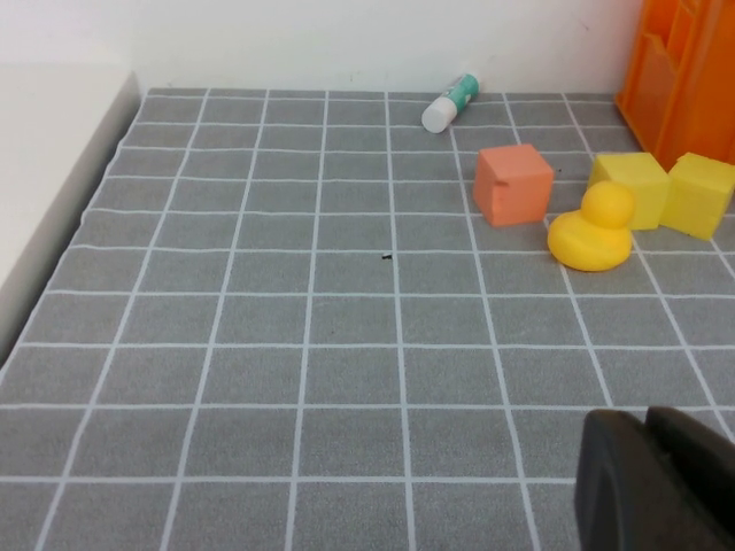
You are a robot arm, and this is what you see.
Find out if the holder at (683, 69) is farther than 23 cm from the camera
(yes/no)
Yes
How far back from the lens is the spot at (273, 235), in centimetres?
45.6
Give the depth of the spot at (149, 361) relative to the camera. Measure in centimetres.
36.9
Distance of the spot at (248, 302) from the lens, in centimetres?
40.5
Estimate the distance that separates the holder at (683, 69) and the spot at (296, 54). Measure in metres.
0.314
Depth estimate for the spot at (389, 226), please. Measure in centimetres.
46.4
